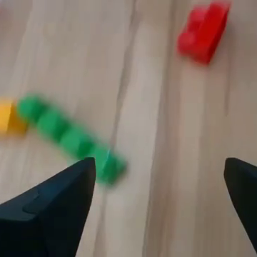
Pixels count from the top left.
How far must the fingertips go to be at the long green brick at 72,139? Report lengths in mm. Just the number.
130
